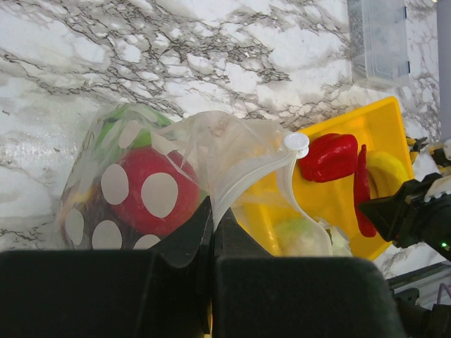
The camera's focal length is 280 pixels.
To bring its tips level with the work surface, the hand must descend 20 centimetres.
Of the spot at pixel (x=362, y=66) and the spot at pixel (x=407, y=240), the spot at pixel (x=362, y=66) is lower.
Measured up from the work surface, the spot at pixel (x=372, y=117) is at 2 centimetres.
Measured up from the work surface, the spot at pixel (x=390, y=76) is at 4 centimetres.
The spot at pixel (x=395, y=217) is 12 centimetres above the work surface.
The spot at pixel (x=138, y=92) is 0 centimetres above the work surface.
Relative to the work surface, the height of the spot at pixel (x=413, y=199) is 16 centimetres.
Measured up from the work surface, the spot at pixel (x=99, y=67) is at 0 centimetres.
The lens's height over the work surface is 33 centimetres.
